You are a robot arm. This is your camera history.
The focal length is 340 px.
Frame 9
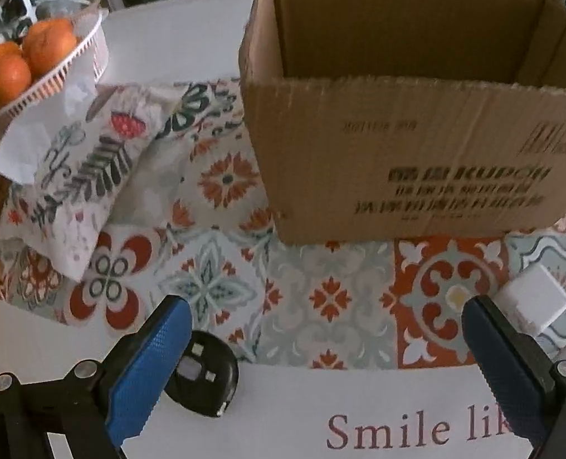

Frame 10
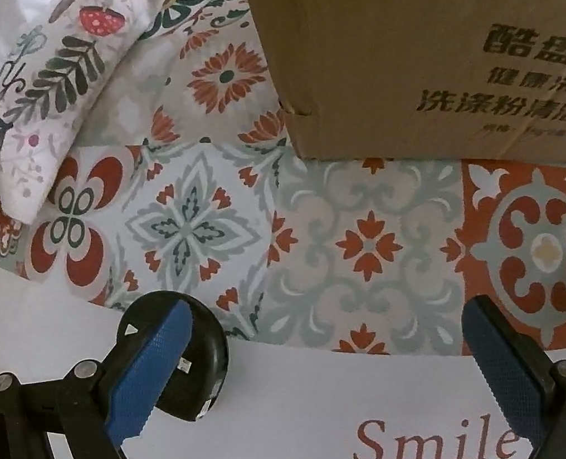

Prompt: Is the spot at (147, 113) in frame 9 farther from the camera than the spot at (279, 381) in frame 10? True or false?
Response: True.

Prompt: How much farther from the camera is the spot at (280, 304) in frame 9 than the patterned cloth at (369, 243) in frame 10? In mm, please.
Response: 84 mm.

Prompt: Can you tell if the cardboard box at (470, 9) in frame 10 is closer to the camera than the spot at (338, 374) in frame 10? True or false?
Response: True.

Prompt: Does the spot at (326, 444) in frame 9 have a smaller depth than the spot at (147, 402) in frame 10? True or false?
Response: False.

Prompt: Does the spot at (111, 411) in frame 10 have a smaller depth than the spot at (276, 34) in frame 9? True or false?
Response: True.

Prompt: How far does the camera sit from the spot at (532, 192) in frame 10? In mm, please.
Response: 142 mm.

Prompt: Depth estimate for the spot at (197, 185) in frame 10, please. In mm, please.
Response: 181 mm.

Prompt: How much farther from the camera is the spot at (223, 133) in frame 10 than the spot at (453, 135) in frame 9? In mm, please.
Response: 47 mm.

